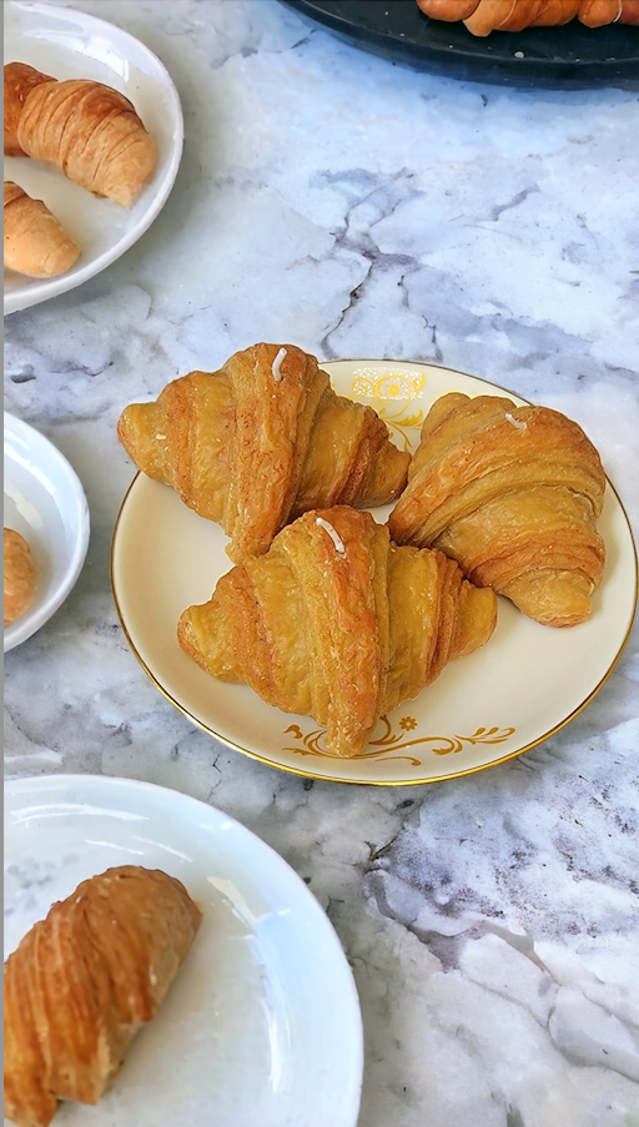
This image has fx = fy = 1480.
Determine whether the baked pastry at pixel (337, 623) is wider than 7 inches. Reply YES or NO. NO
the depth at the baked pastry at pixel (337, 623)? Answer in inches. 16.3 inches, roughly.
